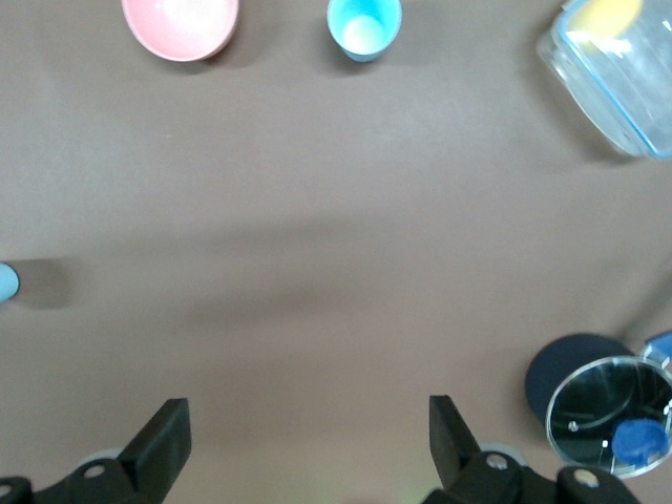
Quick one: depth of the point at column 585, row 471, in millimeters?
Approx. 97 millimeters
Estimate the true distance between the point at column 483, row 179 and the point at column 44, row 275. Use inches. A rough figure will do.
Approx. 26 inches
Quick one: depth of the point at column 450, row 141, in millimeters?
Approx. 530 millimeters
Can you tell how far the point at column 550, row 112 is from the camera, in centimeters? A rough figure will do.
Approx. 51 centimeters
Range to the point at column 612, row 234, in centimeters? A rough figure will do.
Approx. 54 centimeters
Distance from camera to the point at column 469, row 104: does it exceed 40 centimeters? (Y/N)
Y
